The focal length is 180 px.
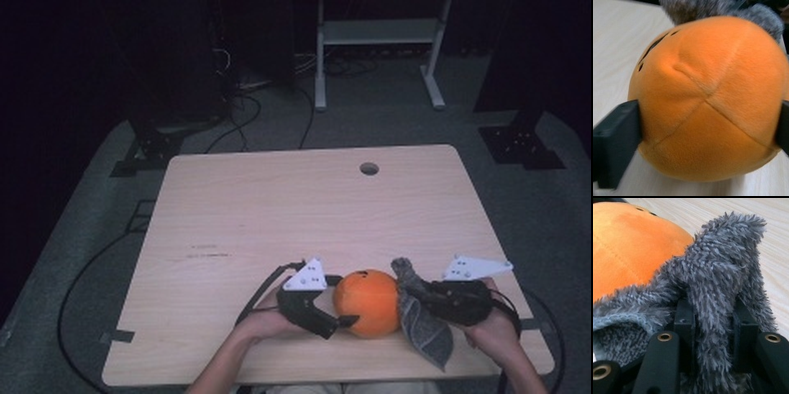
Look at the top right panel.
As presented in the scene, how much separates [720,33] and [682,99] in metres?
0.04

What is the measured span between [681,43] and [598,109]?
6.01 inches

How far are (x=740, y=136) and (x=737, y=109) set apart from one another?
1.3cm

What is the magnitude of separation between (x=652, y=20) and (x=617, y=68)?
0.16m

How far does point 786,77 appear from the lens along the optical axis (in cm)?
8.7

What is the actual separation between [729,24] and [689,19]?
69 mm

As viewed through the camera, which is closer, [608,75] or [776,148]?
[776,148]

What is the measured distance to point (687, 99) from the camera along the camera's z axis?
0.08m

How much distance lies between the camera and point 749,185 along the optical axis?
0.15 m

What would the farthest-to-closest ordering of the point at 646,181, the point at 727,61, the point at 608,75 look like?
the point at 608,75 → the point at 646,181 → the point at 727,61

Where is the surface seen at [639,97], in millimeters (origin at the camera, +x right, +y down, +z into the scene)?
(-26, 0, 89)

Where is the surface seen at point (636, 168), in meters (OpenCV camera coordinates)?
(-0.048, 0.061, 0.153)

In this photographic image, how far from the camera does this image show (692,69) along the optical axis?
0.08m

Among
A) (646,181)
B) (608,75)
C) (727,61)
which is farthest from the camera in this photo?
(608,75)

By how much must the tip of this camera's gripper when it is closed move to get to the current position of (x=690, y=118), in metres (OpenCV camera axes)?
(-0.010, 0.002, -0.030)

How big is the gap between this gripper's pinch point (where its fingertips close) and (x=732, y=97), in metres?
0.03

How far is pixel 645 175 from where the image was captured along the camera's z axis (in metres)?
0.15

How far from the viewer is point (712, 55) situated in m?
0.08

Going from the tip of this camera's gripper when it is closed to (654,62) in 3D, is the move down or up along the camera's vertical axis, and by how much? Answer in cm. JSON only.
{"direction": "up", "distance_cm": 2.4}

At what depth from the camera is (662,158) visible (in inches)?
3.36

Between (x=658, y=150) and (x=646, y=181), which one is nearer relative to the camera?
(x=658, y=150)

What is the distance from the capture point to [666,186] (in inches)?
5.71

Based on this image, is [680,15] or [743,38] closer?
[743,38]

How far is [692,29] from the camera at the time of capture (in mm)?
88

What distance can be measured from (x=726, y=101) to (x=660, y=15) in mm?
360

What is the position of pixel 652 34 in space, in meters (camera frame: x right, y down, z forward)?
(-0.070, -0.114, 0.319)

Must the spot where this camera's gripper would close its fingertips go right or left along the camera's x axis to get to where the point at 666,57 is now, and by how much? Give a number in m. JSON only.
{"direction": "left", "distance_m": 0.022}
